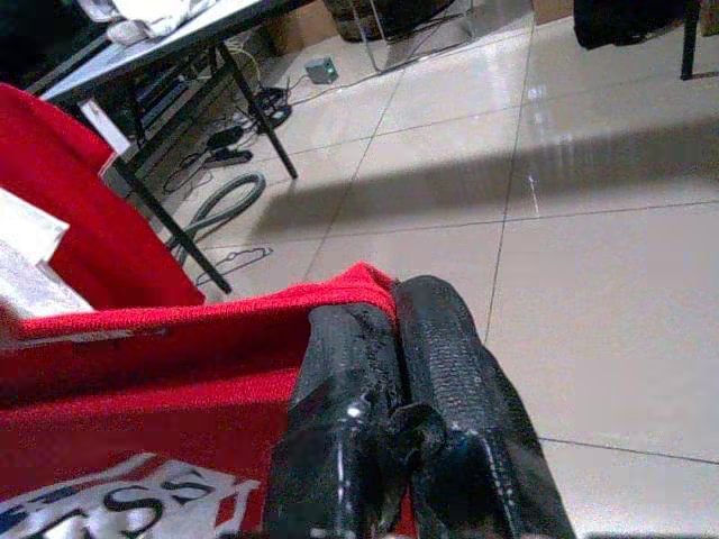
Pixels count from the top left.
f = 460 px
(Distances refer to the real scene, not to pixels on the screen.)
Query: How far are point (419, 476) and point (575, 183) from each other? Reply in plain English.
Result: Point (419, 476) and point (575, 183) are 47.3 inches apart.
Query: Which is further off, point (615, 386) or point (682, 486)? Reply in plain English.
Result: Between point (682, 486) and point (615, 386), the one that lies farther from the camera is point (615, 386).
Query: Please report the distance between the lens and point (575, 183). Reply in plain English.
Result: In camera coordinates, point (575, 183) has a depth of 43.9 inches.
Query: what is distance of point (419, 476) to the camera
Reply in plain English.
Result: Point (419, 476) is at a depth of 2.4 inches.
Query: From this vantage point, how far off is point (645, 385)? Reply in plain English.
Result: The depth at point (645, 385) is 30.1 inches.
Query: how far away is point (703, 453) from the camera in this shot
Reply in plain English.
Result: Measured from the camera, point (703, 453) is 26.6 inches away.
